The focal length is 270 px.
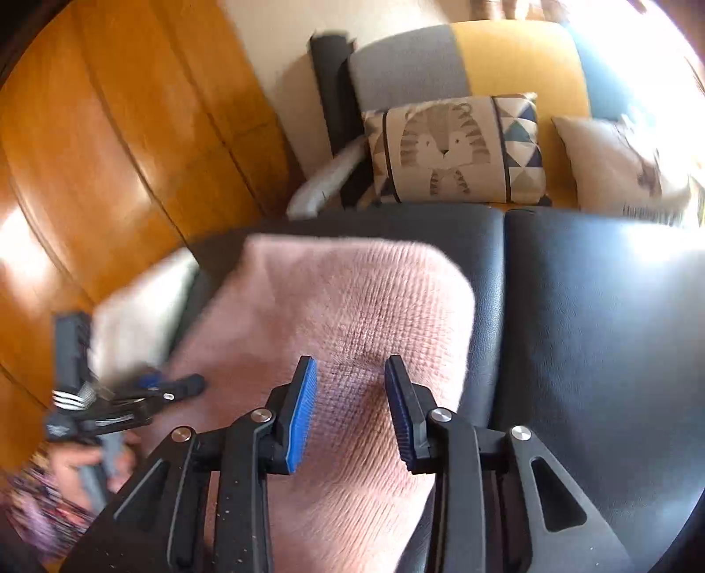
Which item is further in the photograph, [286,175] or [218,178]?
[286,175]

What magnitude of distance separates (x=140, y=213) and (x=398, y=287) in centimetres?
90.0

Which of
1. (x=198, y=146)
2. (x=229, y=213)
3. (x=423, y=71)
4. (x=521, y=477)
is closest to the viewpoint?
(x=521, y=477)

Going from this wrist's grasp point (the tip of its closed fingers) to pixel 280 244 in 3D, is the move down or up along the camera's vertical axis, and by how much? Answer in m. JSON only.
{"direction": "up", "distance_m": 0.078}

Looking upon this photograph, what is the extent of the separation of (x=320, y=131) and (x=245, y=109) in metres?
0.38

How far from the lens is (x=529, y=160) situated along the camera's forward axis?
19.84 inches

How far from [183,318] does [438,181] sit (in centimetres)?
65.9

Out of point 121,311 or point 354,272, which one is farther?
point 121,311

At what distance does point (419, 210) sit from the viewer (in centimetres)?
33.8

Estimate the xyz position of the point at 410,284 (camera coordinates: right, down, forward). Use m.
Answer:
(0.034, -0.006, 0.146)

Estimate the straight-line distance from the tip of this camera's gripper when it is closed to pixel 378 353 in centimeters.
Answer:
1.6

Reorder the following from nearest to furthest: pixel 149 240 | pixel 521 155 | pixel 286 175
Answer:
1. pixel 521 155
2. pixel 149 240
3. pixel 286 175

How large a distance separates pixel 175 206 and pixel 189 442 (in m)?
0.97

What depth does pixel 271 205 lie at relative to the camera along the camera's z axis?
1.19 m

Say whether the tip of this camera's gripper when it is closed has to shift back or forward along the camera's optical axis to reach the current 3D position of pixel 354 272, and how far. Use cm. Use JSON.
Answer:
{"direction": "forward", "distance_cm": 3.5}

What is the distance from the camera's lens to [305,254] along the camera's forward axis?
0.20m

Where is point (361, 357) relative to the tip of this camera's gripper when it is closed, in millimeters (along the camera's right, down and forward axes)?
(6, -5, 4)

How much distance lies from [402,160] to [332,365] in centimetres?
68.2

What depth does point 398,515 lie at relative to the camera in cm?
9.2

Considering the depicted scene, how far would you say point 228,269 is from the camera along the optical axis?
1.368ft

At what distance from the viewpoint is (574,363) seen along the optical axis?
0.14 meters

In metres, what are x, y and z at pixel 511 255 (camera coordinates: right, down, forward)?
(0.165, -0.039, 0.235)

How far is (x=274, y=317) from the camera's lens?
0.18 m

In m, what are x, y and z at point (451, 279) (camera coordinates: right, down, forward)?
(0.060, -0.009, 0.149)

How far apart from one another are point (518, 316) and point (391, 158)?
629 mm

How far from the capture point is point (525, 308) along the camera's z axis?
7.52 inches

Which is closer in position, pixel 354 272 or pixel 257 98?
pixel 354 272
